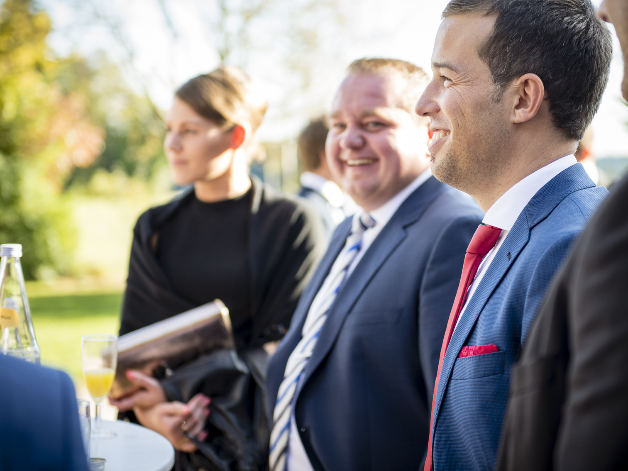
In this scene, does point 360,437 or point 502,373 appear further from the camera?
point 360,437

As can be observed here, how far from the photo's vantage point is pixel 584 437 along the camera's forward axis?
756 millimetres

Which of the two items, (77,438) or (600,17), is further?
(600,17)

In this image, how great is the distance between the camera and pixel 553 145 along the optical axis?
1.74m

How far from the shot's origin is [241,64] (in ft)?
41.5

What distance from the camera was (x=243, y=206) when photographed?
3.61m

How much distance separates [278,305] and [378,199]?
3.31ft

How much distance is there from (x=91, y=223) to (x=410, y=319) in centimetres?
1480

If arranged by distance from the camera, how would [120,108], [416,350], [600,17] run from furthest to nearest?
[120,108] > [416,350] > [600,17]

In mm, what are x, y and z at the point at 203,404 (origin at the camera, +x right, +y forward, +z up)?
(-525, 2913, -801)

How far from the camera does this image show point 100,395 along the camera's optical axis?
224 centimetres

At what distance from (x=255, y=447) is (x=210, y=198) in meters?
1.47

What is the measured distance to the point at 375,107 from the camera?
2713mm

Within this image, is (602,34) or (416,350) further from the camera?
(416,350)

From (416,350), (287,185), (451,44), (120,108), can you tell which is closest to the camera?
(451,44)

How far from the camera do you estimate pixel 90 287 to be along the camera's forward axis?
14422 millimetres

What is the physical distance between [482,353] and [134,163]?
103 feet

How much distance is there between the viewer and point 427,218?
95.9 inches

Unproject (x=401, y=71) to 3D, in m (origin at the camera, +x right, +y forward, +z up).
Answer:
(0.41, 2.76, 0.76)

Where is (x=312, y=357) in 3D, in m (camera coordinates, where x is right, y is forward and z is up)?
(0.00, 2.42, -0.48)

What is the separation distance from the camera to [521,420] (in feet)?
3.00

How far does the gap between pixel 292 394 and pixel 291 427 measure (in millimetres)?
133

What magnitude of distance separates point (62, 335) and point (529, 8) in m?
9.23
